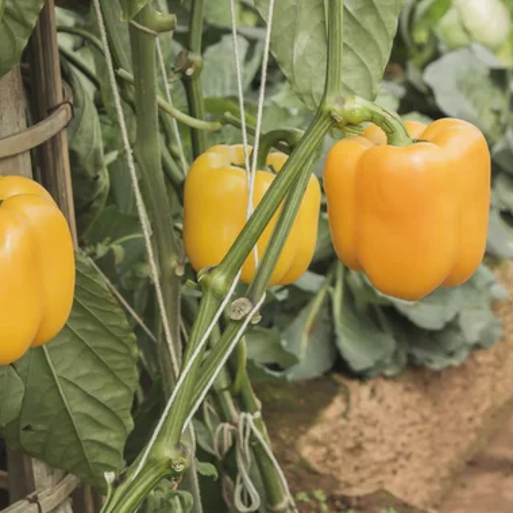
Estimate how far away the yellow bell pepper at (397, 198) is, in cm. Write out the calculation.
Endpoints: (407, 120), (406, 300)
True size ≈ 8.9 cm
Size in pixels = √((407 - 406)² + (300 - 120)²) = 180 px
Focal length ≈ 2500 px
Distance = focal length × true size / size in pixels = 2500 × 8.9 / 180 = 123.6 cm
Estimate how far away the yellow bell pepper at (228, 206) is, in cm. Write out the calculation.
Endpoints: (241, 144), (242, 282)
True size ≈ 7.4 cm
Size in pixels = √((242 - 241)² + (282 - 144)²) = 138 px
Distance = focal length × true size / size in pixels = 2500 × 7.4 / 138 = 134.1 cm
